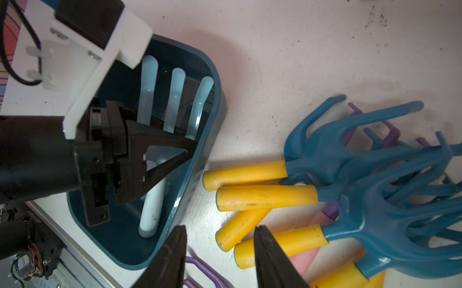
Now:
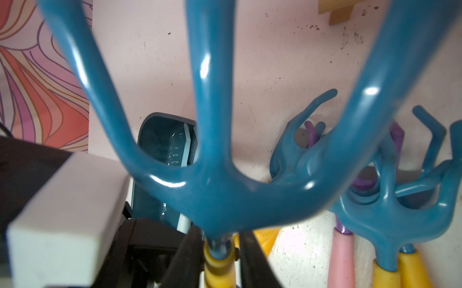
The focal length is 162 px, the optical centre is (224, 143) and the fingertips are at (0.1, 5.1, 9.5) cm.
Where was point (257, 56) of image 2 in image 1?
[279, 11]
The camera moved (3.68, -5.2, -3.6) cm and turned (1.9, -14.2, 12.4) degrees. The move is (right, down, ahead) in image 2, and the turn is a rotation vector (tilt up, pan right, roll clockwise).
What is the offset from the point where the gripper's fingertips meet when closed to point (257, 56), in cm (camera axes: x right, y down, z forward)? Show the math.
Same point in image 1: (279, 11)
Lens distortion: small
Without the rotation = (279, 11) rotated by (-1.9, 14.2, -12.4) degrees = (293, -6)
Shift in y = -6 − 56 = -62 px
Pixels from centre = -6 − 143 = -149 px
Depth = (focal length × move down − pixels from centre × move ahead) / shift = (162 × (-5.2) − (-149) × (-3.6)) / (-62) = (-842.4 − 536.4) / (-62) = -1378.8 / (-62) = 22.2 cm
Right of the camera ≈ 4.6 cm
Down from the camera ≈ -11.2 cm
From the fingertips = (right, down, depth) − fingertips = (4.6, -11.2, 22.2) − (0.1, 5.1, 9.5) = (4.5, -16.3, 12.7) cm
Between the fingers? no
